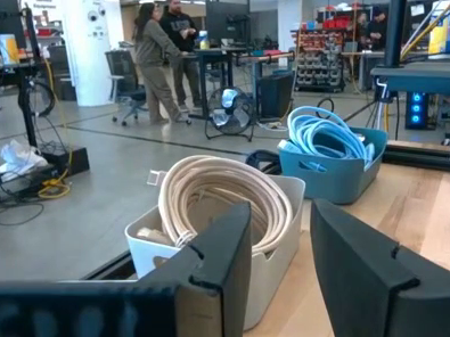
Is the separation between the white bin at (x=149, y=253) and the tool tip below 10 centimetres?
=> no
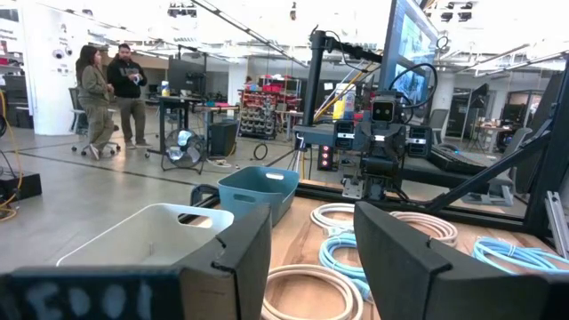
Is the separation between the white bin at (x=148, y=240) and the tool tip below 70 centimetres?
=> yes
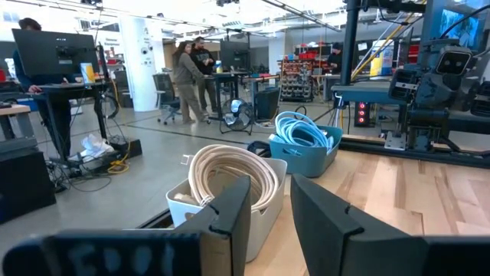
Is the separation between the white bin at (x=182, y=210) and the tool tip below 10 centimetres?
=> no
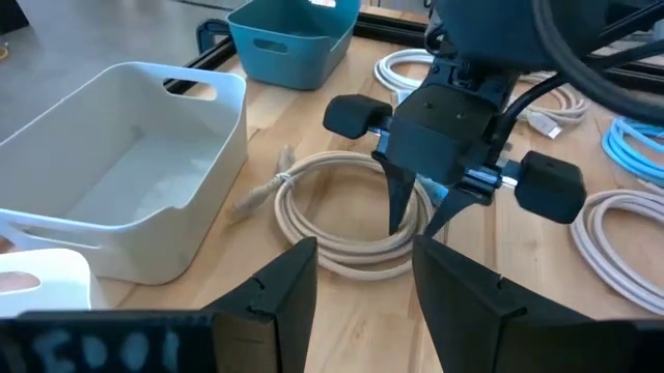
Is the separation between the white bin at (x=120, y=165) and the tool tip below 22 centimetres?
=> no
